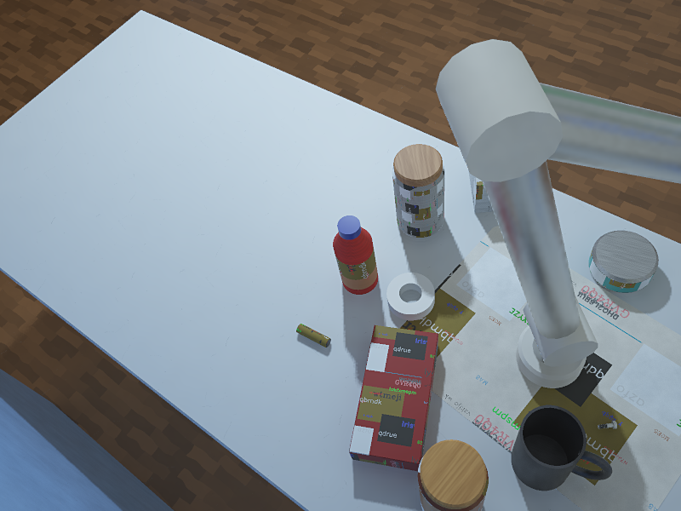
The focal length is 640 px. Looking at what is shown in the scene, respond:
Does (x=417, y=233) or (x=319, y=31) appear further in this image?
(x=319, y=31)

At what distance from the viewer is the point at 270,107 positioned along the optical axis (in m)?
1.160

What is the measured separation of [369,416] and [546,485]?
21.8 centimetres

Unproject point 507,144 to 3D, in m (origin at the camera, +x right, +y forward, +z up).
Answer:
(0.107, 0.407, 0.071)

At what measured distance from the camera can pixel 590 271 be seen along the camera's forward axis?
0.893m

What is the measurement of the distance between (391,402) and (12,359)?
1434 millimetres

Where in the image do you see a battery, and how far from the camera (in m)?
[313, 335], 0.888 m

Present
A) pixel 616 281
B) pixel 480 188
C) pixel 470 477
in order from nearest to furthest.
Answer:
1. pixel 470 477
2. pixel 616 281
3. pixel 480 188

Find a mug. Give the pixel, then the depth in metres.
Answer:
(553, 447), 0.775 metres

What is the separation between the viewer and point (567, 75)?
212.1cm

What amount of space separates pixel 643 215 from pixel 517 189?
1513 millimetres

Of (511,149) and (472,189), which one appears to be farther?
(472,189)

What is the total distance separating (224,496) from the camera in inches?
60.53

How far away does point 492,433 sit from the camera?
79.8 cm

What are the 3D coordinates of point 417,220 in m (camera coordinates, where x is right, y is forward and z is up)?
(0.111, 0.922, 0.051)

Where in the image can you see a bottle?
(355,256)

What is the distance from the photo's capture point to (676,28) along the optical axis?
2.169 metres

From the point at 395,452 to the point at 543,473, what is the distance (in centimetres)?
17.1

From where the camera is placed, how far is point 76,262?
3.377 ft

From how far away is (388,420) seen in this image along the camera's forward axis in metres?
0.787
